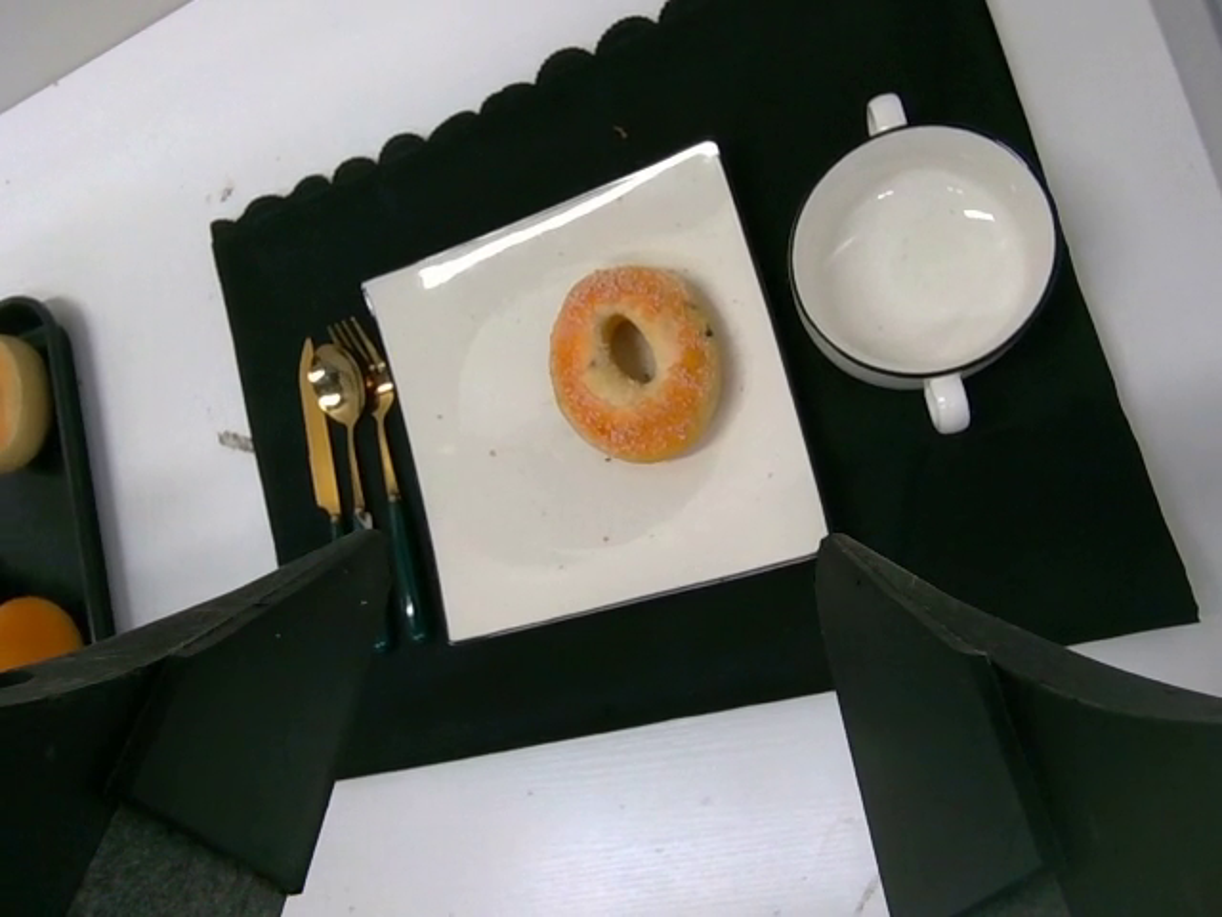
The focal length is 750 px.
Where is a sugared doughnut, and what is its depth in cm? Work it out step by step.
Location: (638, 419)
Opposite edges: (635, 268), (635, 461)
Apparent size = 461 - 268 = 193 px
Actual size ≈ 9.3 cm
Distance = focal length * actual size / apparent size = 750 * 9.3 / 193 = 36.1 cm
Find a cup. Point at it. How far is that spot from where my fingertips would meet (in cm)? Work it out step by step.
Where the fingertips would meet: at (598, 549), depth ≈ 14.9 cm
Cup: at (923, 256), depth ≈ 35.1 cm
Ahead = object depth - fingertip depth = 35.1 - 14.9 = 20.2 cm
Right of the fingertips ≈ 14.5 cm
Down from the fingertips ≈ -11.1 cm
Straight-line distance = sqrt(ahead^2 + right^2 + down^2) = sqrt(20.2^2 + 14.5^2 + (-11.1)^2) = 27.2 cm
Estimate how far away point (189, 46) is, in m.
0.52
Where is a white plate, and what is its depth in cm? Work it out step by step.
Location: (548, 530)
Opposite edges: (546, 212), (641, 596)
Apparent size = sqrt((641 - 546)^2 + (596 - 212)^2) = 396 px
Actual size ≈ 21.2 cm
Distance = focal length * actual size / apparent size = 750 * 21.2 / 396 = 40.2 cm
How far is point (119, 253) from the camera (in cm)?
52.9
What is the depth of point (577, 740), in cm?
40.7
